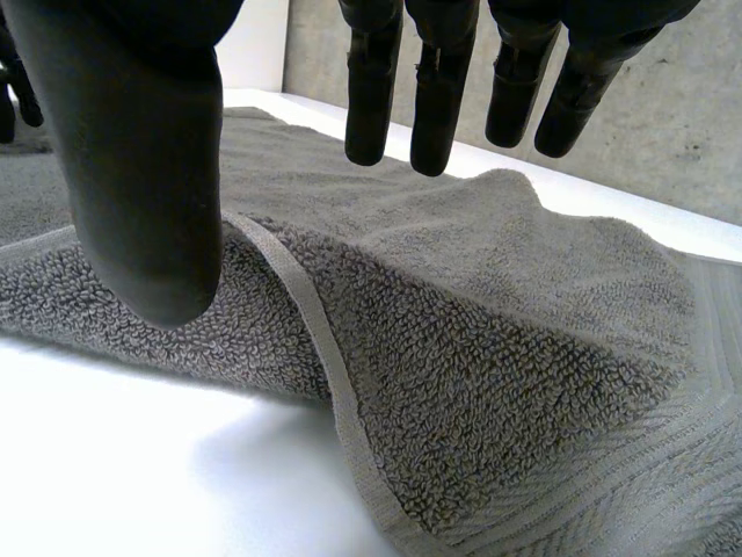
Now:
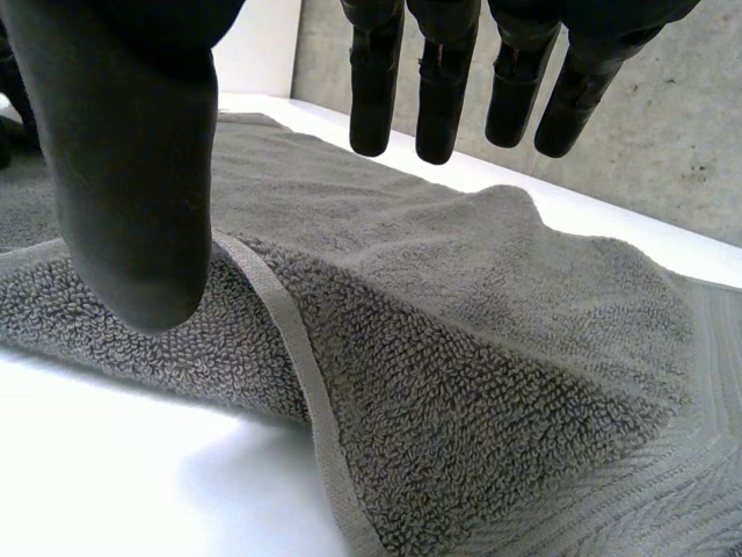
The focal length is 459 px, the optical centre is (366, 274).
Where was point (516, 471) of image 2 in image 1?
[532, 437]
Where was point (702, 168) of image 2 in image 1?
[695, 147]
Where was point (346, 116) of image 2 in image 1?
[340, 109]
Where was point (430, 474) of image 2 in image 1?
[447, 442]
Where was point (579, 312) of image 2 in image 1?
[582, 289]
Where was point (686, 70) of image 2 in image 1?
[678, 49]
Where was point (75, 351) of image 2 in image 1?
[90, 338]
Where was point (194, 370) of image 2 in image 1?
[209, 352]
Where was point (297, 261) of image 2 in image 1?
[309, 238]
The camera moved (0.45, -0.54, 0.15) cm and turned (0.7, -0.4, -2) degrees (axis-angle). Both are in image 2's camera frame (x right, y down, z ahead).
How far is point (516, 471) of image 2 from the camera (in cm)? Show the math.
Match in image 1: (532, 437)
Lens distortion: small
With the camera's turn undone = (532, 437) rotated by (-0.7, 0.4, 2) degrees = (530, 450)
Parallax in y = 450 - 471 = -21 px
Pixels from centre = 450 - 274 = 176 px
Depth = (focal length * move down - pixels from centre * move ahead) / parallax = (459 * (-0.54) - 176 * 0.15) / (-21) = (-247.86 - 26.4) / (-21) = -274.26 / (-21) = 13.1 cm
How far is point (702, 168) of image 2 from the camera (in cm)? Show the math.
Match in image 1: (695, 147)
Lens distortion: small
With the camera's turn undone = (695, 147) rotated by (-0.7, 0.4, 2) degrees = (703, 164)
Parallax in y = 164 - 168 = -4 px, too small to triangulate
Depth: about 57.6 cm
